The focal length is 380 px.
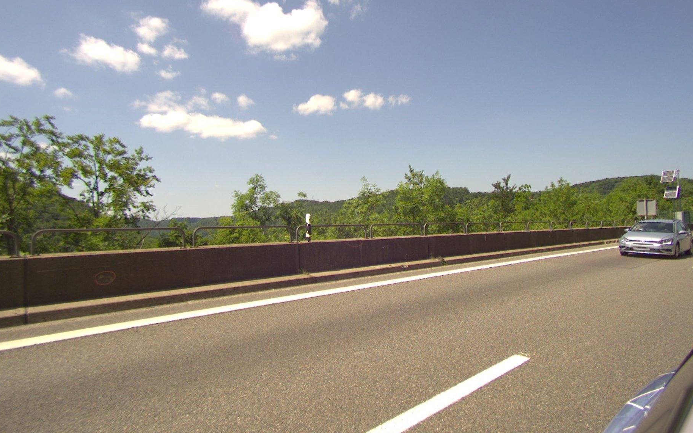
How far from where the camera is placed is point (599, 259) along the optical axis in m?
13.3

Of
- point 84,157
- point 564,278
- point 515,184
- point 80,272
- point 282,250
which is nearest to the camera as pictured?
point 80,272

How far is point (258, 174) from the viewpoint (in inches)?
692

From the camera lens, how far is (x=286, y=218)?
19.7 m

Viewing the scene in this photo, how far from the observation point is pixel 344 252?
9.79 m

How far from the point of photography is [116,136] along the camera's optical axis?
45.5 feet

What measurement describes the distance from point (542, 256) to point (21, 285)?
48.6ft

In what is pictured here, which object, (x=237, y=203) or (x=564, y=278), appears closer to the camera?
(x=564, y=278)

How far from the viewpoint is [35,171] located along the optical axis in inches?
529

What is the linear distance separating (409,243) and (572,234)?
12926 mm

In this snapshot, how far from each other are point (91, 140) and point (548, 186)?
3440 cm

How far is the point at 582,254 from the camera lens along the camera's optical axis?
15.1 m

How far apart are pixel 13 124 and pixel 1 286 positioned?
11.9 m

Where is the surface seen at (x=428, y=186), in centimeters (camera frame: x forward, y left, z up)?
(2034, -440, 154)

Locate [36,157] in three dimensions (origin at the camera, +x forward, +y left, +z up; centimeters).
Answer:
(1315, 1109, 202)

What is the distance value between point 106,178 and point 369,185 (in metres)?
12.2

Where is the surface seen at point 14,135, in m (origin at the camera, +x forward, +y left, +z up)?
(13.54, 12.22, 2.86)

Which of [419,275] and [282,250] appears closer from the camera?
[282,250]

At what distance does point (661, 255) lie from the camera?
14.9m

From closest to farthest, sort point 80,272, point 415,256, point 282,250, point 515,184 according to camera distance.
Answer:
point 80,272, point 282,250, point 415,256, point 515,184

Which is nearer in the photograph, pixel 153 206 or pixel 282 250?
pixel 282 250

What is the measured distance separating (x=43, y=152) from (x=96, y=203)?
9.79ft

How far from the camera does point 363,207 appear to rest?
71.8 ft
